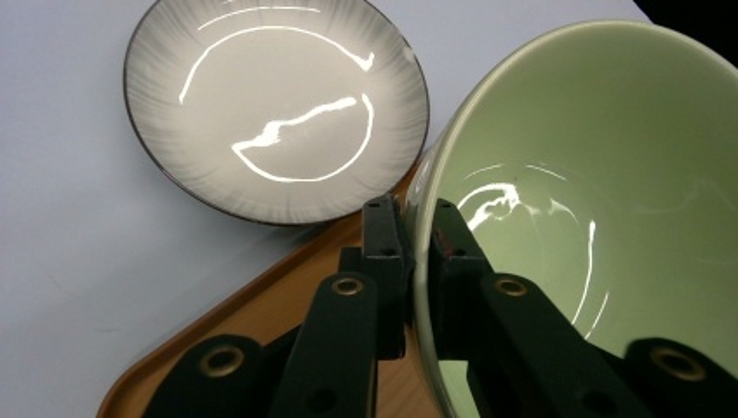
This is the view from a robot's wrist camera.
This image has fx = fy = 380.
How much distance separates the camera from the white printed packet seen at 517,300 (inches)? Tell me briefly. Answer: I don't see a white printed packet.
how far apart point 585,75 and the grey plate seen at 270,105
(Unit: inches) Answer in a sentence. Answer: A straight line from point 585,75 to the grey plate seen at 270,105 would be 7.4 inches long.
